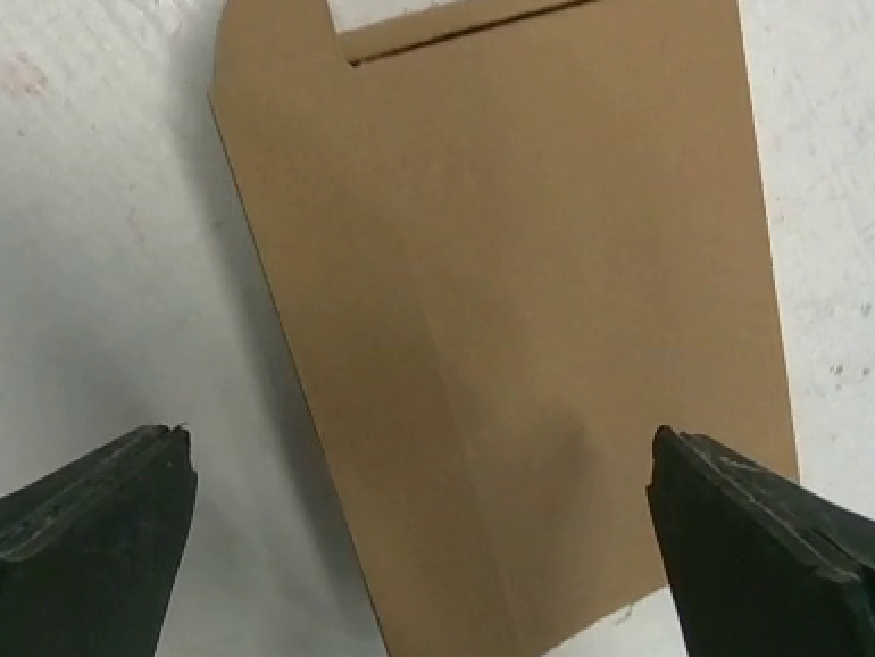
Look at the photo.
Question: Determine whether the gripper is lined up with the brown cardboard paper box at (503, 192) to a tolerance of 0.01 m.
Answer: no

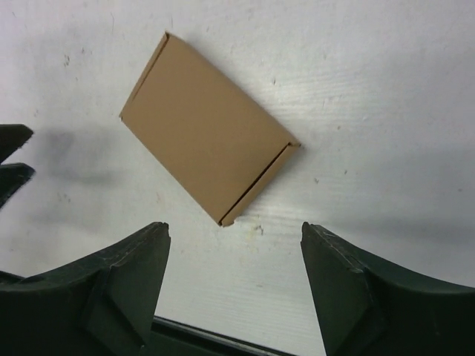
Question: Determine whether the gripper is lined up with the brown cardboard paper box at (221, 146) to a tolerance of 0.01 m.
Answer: no

